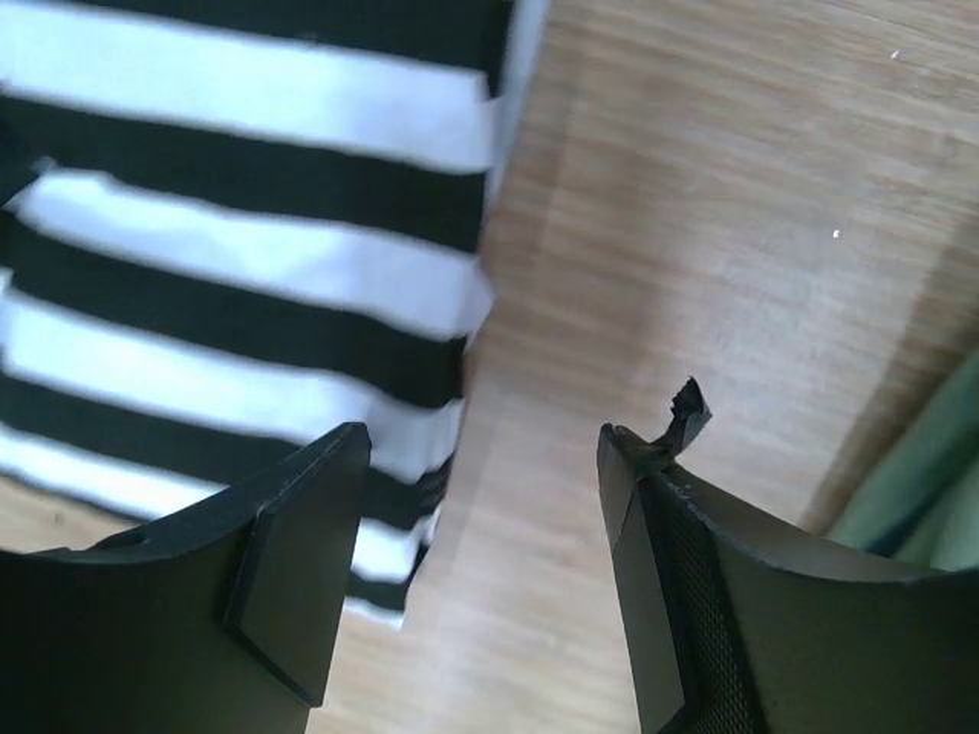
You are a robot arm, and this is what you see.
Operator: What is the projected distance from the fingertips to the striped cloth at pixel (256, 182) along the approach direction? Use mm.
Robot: approx. 43 mm
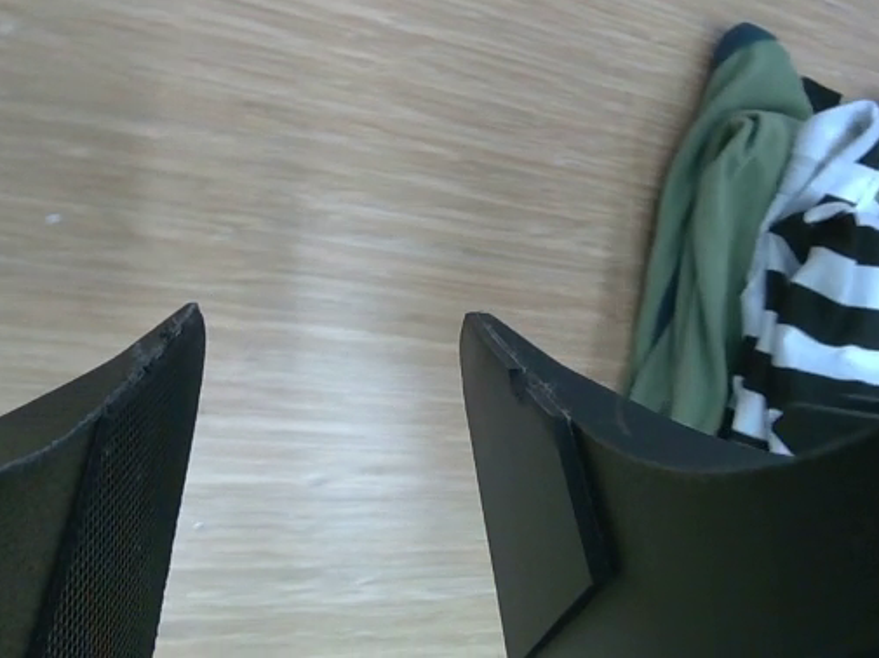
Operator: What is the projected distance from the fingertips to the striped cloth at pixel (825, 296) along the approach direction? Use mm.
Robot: approx. 90 mm
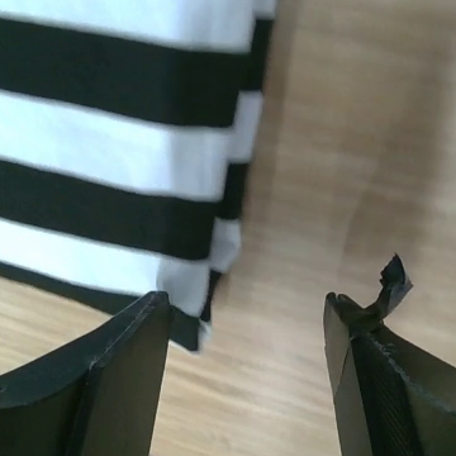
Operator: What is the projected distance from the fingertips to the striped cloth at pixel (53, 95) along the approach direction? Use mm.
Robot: approx. 36 mm
